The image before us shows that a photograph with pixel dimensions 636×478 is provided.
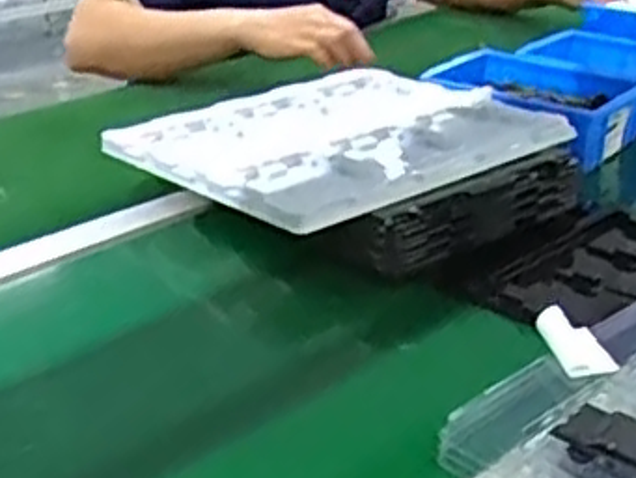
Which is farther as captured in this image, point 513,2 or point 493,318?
point 513,2

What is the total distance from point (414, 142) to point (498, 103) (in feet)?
0.44

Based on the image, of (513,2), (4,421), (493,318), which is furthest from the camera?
(513,2)

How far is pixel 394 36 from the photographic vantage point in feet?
5.34

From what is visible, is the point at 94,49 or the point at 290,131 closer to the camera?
the point at 290,131

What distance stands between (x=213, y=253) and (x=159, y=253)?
0.163 feet

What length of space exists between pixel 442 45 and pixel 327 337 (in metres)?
0.88

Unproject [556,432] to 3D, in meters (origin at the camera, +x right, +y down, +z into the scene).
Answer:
(0.133, 0.107, 0.577)

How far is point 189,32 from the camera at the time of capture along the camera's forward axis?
1204 millimetres

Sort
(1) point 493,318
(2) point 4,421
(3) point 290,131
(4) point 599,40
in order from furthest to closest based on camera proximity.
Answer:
1. (4) point 599,40
2. (3) point 290,131
3. (1) point 493,318
4. (2) point 4,421

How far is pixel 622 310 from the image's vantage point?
0.74 meters

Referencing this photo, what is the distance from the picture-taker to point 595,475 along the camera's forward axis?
0.54m

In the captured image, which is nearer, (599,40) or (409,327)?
(409,327)

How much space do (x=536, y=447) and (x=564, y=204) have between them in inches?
13.34

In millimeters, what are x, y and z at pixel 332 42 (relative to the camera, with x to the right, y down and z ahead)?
(16, -207, 1129)

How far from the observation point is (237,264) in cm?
94.2

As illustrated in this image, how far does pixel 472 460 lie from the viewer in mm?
564

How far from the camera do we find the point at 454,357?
742 millimetres

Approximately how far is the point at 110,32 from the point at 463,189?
572mm

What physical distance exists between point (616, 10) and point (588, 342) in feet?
2.56

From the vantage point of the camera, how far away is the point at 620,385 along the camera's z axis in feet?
2.01

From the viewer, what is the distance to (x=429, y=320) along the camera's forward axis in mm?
780

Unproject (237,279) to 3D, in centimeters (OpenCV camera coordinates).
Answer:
(-6.9, 3.5, 91.6)
